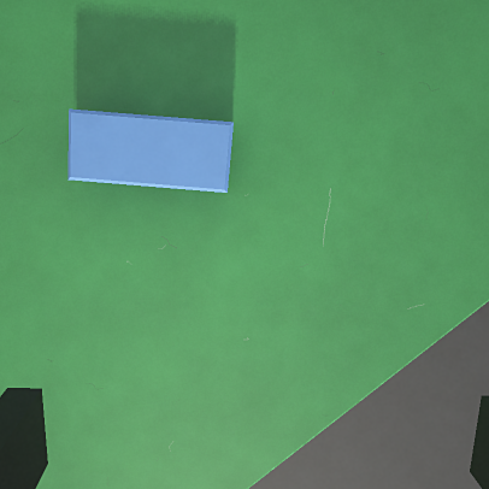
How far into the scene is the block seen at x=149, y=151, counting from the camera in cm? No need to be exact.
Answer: 20
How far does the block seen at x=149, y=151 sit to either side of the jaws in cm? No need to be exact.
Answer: left: 4
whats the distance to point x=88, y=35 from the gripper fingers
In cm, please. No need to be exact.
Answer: 17
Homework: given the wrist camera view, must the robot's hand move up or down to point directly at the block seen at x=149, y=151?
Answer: up
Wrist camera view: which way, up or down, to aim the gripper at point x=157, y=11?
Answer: up
